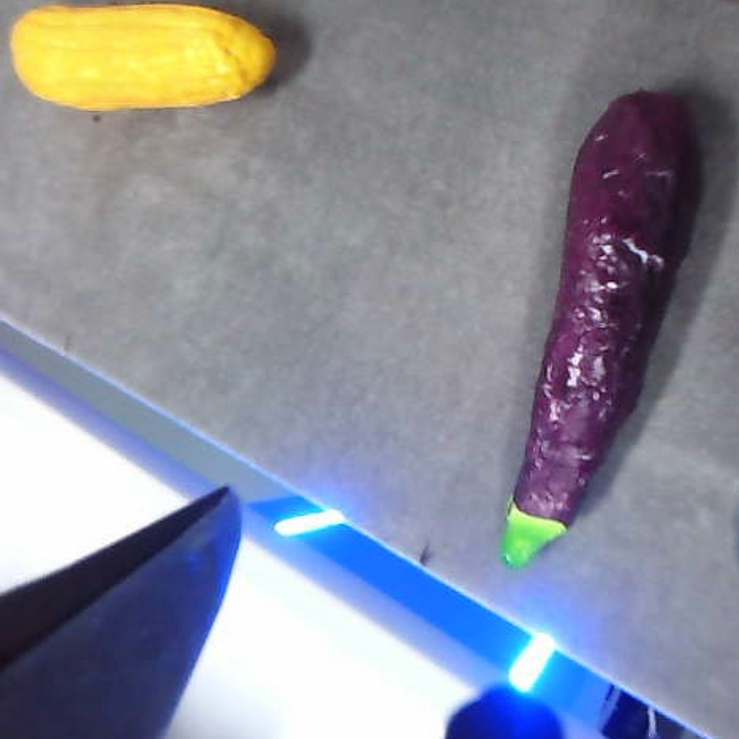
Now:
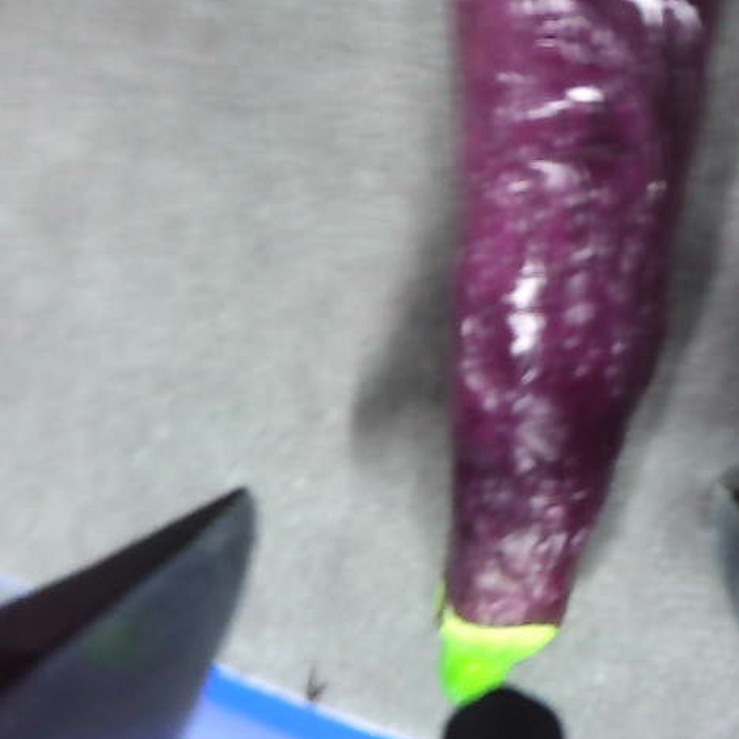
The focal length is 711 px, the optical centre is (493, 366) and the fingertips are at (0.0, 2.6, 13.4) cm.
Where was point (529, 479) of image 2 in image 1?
[565, 445]
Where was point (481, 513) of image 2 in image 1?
[539, 458]
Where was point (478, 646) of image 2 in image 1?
[525, 528]
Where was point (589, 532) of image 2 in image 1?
[589, 479]
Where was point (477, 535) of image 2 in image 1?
[535, 469]
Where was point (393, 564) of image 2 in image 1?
[483, 491]
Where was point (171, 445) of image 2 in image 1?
[375, 405]
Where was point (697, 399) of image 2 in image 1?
[657, 428]
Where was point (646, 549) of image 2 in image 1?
[620, 505]
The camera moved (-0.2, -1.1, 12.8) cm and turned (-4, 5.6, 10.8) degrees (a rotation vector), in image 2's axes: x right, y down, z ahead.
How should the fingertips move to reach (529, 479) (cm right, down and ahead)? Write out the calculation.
Match in image 1: (565, 445)
Lens distortion: small
Without the rotation = (565, 445) rotated by (4, -5.6, -10.8) degrees = (504, 387)
Parallax in y = 387 - 479 = -92 px
Pixels from centre = 387 - 366 = 21 px
Depth = (focal length * move down - pixels from centre * move ahead) / parallax = (711 * (-1.1) - 21 * 12.8) / (-92) = (-782.1 - 268.8) / (-92) = -1050.9 / (-92) = 11.4 cm
Right of the camera = (x - centre x) * depth / focal length = (529 - 493) * 11.4 / 711 = 0.6 cm
Down from the camera = (y - centre y) * depth / focal length = (479 - 366) * 11.4 / 711 = 1.8 cm
From the fingertips = (right, down, depth) - fingertips = (0.6, 1.8, 11.4) - (0.0, 2.6, 13.4) = (0.6, -0.8, -2.0) cm
Between the fingers? maybe
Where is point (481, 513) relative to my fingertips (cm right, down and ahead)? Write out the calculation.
Match in image 1: (539, 458)
Lens distortion: small
Without the rotation = (539, 458) rotated by (4, -5.6, -10.8) degrees = (481, 404)
Parallax in y = 404 - 513 = -109 px
Pixels from centre = 404 - 366 = 38 px
Depth = (focal length * move down - pixels from centre * move ahead) / parallax = (711 * (-1.1) - 38 * 12.8) / (-109) = (-782.1 - 486.4) / (-109) = -1268.5 / (-109) = 11.6 cm
Right of the camera = (x - centre x) * depth / focal length = (481 - 493) * 11.6 / 711 = -0.2 cm
Down from the camera = (y - centre y) * depth / focal length = (513 - 366) * 11.6 / 711 = 2.4 cm
From the fingertips = (right, down, depth) - fingertips = (-0.2, 2.4, 11.6) - (0.0, 2.6, 13.4) = (-0.2, -0.2, -1.8) cm
Between the fingers? yes
